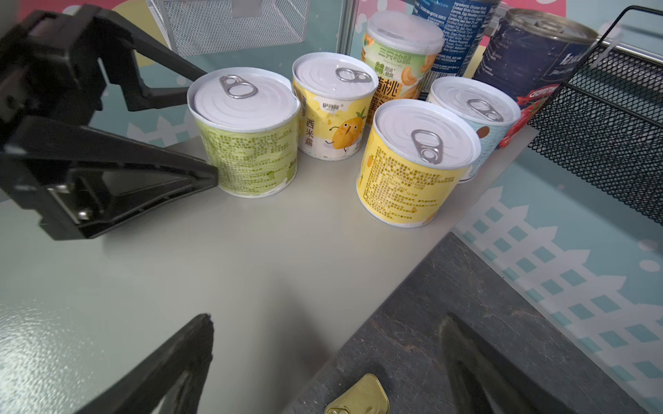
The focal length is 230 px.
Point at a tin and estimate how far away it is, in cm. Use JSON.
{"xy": [422, 147], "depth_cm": 15.3}
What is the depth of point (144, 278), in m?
0.141
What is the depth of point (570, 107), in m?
0.273
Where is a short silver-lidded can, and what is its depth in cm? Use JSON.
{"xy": [484, 107], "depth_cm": 19.9}
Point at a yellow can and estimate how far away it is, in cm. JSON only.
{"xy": [335, 82], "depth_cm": 19.4}
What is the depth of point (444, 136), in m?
0.164
